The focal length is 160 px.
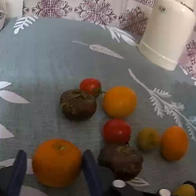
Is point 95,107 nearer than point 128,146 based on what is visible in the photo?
No

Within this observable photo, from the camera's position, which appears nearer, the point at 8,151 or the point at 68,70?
the point at 8,151

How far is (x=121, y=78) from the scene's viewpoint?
263mm

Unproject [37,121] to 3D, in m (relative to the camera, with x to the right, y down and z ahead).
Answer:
(-0.061, 0.024, 0.152)

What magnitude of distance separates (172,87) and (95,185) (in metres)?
0.30

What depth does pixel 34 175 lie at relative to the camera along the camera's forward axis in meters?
0.11

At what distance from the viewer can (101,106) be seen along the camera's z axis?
201 mm

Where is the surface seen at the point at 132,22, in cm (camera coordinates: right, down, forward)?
(15.7, -30.9, 59.5)

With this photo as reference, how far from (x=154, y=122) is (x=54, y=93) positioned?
0.463 ft

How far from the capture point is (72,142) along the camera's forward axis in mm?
149

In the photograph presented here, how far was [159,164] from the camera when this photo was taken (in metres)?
0.16

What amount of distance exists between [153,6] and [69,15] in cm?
29.2

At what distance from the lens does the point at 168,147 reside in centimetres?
16.3

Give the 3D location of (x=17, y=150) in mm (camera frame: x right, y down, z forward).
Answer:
(-70, 47, 121)

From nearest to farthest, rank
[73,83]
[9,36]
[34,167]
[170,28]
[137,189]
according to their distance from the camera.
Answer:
[34,167] → [137,189] → [73,83] → [9,36] → [170,28]

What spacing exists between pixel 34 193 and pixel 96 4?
56.4 cm

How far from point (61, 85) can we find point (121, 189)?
0.16 m

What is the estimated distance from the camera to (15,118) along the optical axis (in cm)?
14.5

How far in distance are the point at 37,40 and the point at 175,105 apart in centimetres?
29.2

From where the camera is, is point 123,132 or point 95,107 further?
point 95,107

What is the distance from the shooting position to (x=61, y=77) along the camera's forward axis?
0.22 m

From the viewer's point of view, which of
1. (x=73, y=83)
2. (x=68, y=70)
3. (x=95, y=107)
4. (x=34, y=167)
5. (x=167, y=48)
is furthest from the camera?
(x=167, y=48)

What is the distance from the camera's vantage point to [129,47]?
1.370 ft
